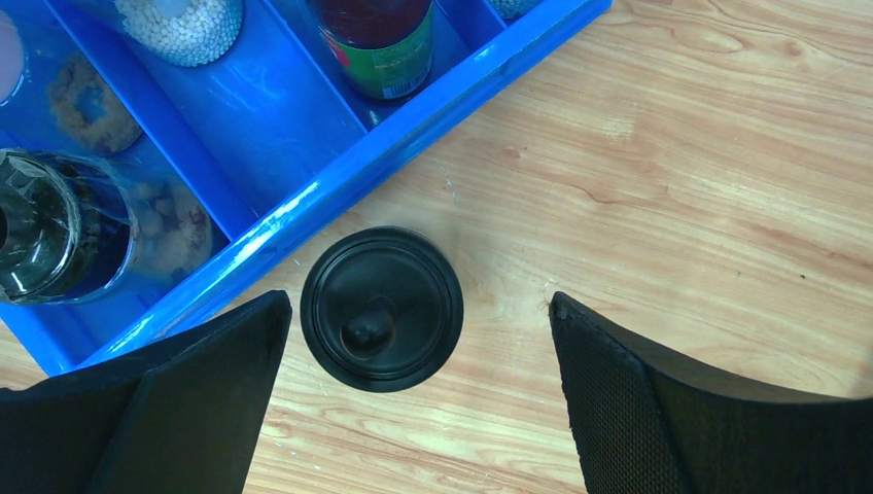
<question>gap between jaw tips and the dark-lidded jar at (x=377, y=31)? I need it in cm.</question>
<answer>around 10.6 centimeters</answer>
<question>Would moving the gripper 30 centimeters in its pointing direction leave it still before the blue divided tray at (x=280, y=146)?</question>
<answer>no</answer>
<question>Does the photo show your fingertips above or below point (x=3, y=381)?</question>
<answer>above</answer>
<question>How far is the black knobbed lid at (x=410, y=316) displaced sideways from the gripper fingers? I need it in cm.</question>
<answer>left 0.2 centimeters</answer>
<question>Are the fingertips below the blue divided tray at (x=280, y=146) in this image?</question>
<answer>yes</answer>
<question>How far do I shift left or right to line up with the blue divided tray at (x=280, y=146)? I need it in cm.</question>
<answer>left 8.6 centimeters</answer>
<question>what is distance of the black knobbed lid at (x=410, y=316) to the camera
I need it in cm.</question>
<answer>around 16.1 centimeters</answer>
